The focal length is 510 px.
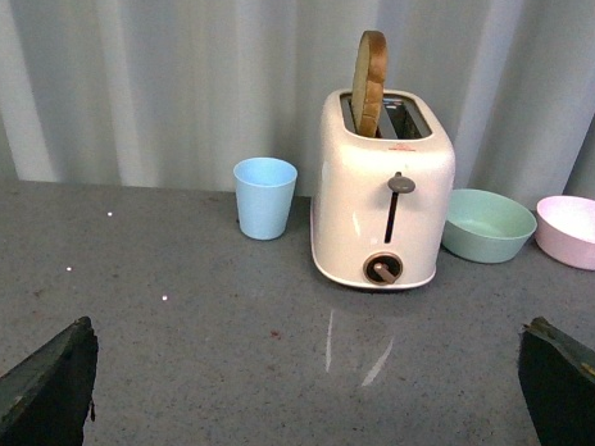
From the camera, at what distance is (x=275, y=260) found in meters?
0.602

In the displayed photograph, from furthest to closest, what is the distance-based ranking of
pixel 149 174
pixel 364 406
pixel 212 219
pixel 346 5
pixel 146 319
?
pixel 149 174
pixel 212 219
pixel 346 5
pixel 146 319
pixel 364 406

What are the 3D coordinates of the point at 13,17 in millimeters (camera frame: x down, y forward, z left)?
(-254, 604, 349)

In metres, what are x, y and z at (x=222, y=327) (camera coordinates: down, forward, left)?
(0.102, 0.497, 0.074)

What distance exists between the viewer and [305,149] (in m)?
0.740

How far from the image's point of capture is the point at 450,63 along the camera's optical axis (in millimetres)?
668

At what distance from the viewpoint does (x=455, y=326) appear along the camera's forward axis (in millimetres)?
527

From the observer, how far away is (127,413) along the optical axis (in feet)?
1.319

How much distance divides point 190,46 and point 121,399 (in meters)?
0.452

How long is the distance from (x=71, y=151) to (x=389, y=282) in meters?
0.505

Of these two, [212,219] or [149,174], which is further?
[149,174]

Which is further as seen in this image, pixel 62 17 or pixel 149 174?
pixel 149 174

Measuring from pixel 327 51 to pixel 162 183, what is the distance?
304mm

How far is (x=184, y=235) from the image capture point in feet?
2.088

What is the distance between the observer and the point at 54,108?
2.268 feet

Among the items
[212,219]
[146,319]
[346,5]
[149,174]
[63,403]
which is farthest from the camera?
[149,174]

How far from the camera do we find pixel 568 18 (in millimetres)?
617

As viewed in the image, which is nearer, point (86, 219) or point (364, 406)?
point (364, 406)

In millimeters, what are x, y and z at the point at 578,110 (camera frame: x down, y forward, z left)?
(-139, 657, -347)

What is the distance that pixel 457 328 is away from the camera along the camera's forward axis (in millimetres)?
524

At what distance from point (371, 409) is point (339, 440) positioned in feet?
0.141

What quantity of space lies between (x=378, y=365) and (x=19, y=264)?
0.408 meters

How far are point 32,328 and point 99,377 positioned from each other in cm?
10.0
